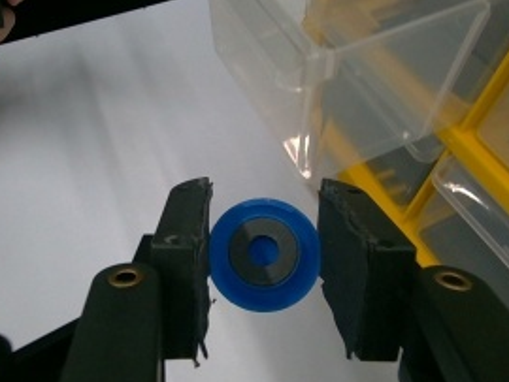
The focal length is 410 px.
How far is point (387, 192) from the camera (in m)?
0.300
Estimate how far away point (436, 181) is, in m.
0.225
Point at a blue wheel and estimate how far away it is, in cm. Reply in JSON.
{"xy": [264, 254], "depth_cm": 8.9}
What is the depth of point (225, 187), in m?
0.338
